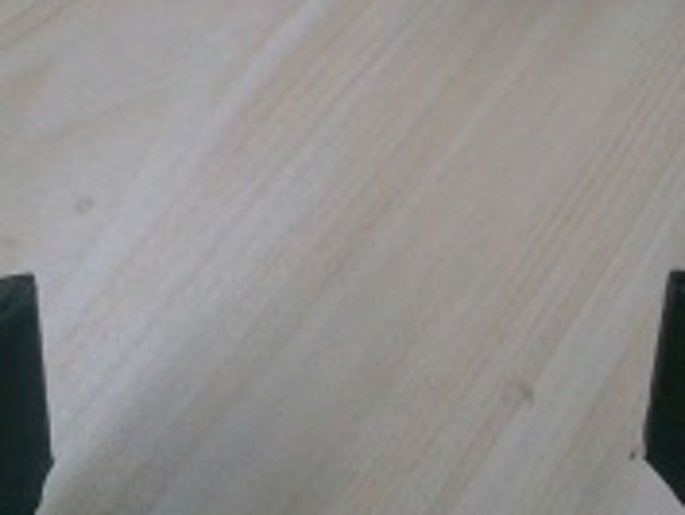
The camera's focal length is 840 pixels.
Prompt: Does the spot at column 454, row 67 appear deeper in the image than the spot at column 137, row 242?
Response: Yep.

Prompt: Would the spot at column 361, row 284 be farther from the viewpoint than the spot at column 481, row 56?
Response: Nope.

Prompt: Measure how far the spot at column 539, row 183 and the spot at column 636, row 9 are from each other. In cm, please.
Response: 6.1 centimeters.

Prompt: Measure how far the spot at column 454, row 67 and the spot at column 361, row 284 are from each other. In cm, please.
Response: 5.8 centimeters.

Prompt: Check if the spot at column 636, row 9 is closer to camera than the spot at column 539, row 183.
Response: Nope.

